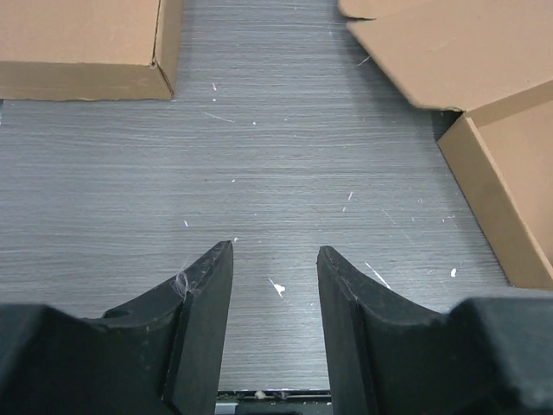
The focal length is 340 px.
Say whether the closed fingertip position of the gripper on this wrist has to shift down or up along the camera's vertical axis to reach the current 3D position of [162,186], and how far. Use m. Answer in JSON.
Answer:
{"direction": "up", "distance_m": 0.042}

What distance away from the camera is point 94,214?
0.364 m

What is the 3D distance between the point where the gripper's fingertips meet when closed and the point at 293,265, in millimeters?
215

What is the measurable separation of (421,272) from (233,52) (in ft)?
1.101

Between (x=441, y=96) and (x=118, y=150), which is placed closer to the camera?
(x=441, y=96)

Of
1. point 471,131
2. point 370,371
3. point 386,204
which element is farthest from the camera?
point 386,204

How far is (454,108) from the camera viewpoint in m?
0.332

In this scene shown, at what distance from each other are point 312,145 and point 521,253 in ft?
0.778

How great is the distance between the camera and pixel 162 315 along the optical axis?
0.233ft

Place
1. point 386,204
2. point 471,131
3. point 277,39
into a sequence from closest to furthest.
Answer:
point 471,131 < point 386,204 < point 277,39

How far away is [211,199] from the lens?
1.220 ft

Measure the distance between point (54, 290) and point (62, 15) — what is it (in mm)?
283

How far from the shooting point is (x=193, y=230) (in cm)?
36.4

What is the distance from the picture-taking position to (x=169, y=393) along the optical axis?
0.070 metres

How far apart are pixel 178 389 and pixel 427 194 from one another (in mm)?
366

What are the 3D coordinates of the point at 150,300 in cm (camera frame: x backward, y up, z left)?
(-8.5, -2.3, 3.2)

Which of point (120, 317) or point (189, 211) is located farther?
point (189, 211)

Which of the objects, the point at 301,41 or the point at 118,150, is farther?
the point at 301,41

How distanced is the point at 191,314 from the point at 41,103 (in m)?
0.426

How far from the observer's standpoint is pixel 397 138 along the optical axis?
1.290 feet

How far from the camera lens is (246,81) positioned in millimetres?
403

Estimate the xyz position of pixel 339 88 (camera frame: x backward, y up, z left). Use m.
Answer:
(-0.405, 0.144, -0.074)

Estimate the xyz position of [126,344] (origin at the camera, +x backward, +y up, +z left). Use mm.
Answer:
(-48, -19, 22)

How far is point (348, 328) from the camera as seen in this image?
84 mm

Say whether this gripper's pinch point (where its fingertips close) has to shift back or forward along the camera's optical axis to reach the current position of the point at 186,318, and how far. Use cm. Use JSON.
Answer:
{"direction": "back", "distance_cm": 7.3}

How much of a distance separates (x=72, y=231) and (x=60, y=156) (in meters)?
0.087

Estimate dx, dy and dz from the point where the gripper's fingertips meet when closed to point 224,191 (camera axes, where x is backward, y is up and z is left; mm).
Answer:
(-225, 36, 56)
